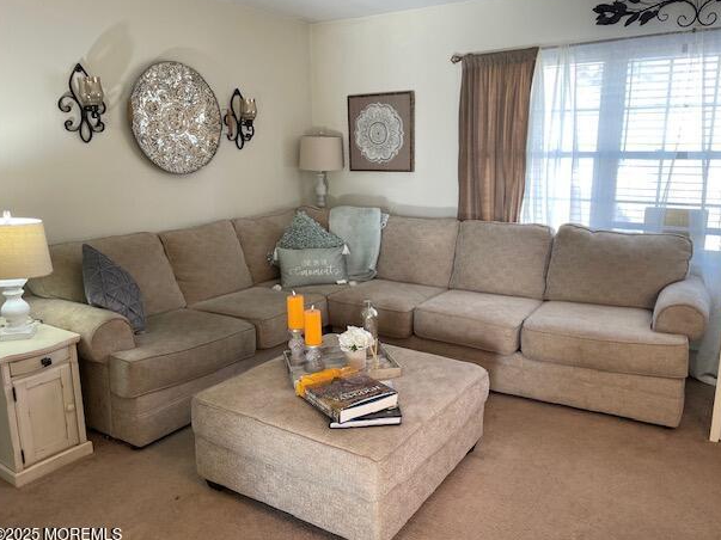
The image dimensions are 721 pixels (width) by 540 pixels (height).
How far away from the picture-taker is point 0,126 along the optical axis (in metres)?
2.82

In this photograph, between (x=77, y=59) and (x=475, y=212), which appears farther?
(x=475, y=212)

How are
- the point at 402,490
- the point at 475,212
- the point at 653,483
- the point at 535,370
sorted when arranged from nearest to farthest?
the point at 402,490 < the point at 653,483 < the point at 535,370 < the point at 475,212

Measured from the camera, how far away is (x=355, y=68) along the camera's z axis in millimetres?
4409

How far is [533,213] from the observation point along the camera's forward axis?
3772 millimetres

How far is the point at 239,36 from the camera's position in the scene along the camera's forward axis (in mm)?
3980

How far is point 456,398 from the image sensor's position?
223 centimetres

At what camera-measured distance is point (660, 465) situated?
96.6 inches

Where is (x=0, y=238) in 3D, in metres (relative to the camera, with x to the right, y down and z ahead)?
(-1.45, -0.13, 2.35)

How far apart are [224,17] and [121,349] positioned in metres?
2.38

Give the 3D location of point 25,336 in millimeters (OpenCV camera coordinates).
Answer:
(-1435, 285, 2503)

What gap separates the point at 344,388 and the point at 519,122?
2.37 m

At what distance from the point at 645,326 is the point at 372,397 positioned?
1614 millimetres

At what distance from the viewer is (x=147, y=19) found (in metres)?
3.39

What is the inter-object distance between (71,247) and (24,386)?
848mm

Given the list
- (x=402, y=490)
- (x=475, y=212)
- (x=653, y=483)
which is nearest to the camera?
(x=402, y=490)

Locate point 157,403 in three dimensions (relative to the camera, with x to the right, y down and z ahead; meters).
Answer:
(-0.93, 0.61, 2.65)

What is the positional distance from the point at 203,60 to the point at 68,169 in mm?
1161

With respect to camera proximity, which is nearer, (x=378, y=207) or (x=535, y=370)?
(x=535, y=370)

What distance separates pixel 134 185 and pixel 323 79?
1.84 m

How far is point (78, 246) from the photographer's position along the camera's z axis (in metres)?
3.01

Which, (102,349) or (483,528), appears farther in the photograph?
(102,349)

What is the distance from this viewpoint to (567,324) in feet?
9.58
